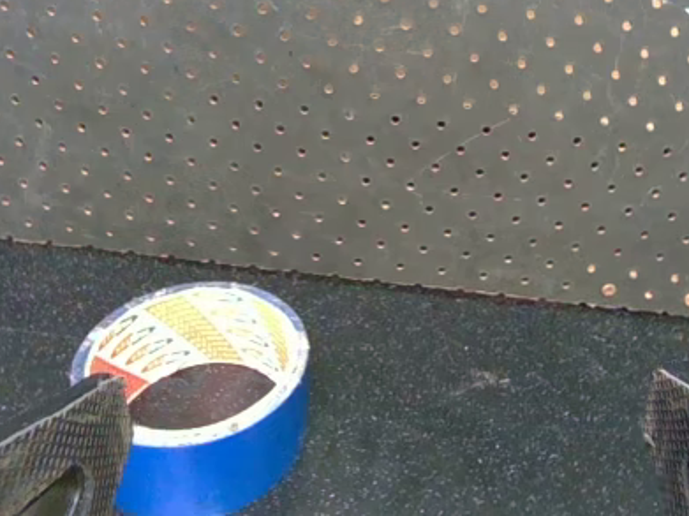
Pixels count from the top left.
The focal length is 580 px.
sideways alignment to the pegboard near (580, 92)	10.1 cm to the right.
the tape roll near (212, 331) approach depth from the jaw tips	14.2 cm.
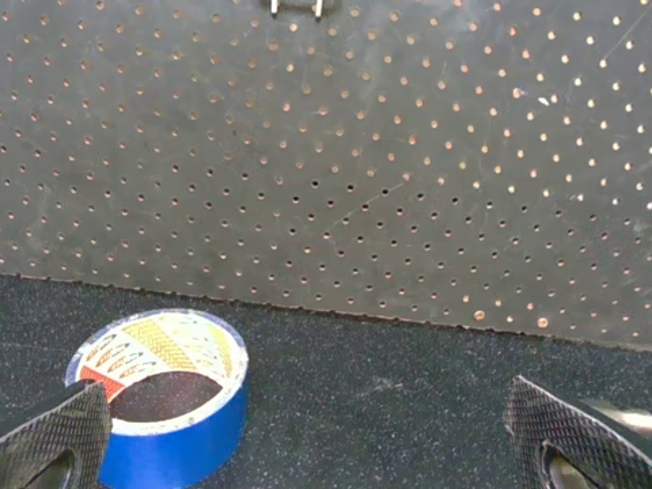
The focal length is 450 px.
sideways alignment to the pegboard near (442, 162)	9.0 cm to the right.
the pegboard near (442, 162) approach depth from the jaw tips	23.6 cm.
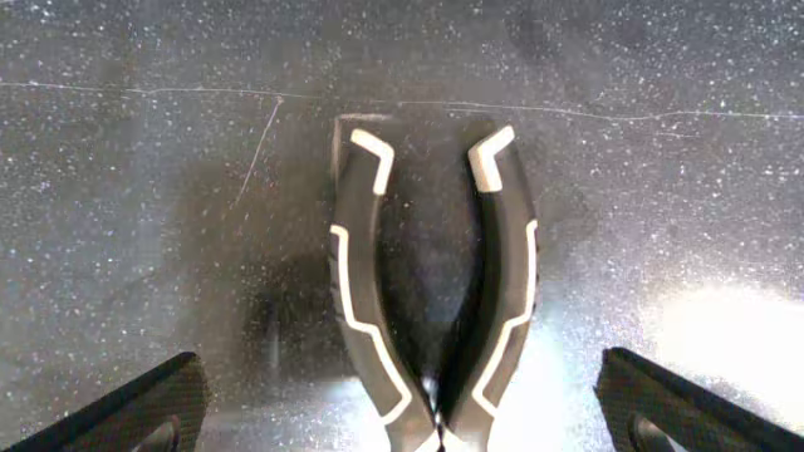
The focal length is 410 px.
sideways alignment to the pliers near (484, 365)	2.4 cm to the right.
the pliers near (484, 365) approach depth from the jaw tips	1.4 cm.
